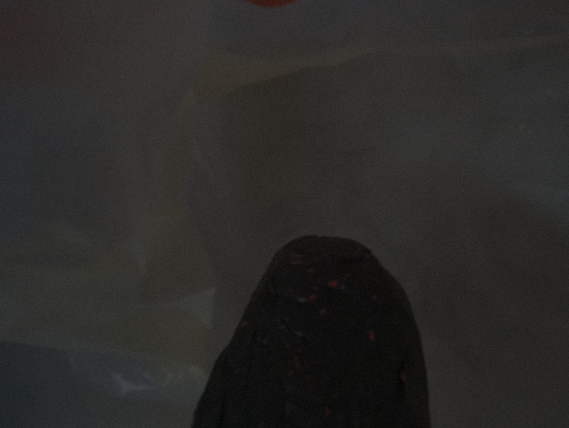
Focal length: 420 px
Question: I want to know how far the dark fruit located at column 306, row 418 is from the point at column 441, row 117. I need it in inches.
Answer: 7.0 inches

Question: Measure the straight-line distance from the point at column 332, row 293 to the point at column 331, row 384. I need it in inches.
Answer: 0.8 inches

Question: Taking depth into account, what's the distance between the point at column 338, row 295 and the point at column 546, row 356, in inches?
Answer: 5.2 inches

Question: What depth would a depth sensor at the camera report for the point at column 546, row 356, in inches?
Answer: 6.5 inches

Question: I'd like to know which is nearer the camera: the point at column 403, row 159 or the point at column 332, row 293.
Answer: the point at column 332, row 293

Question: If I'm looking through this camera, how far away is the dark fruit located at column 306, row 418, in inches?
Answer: 2.8 inches

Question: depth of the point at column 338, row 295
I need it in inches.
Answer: 3.5 inches

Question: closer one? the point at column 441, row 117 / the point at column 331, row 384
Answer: the point at column 331, row 384

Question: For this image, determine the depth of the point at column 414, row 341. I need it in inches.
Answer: 3.4 inches

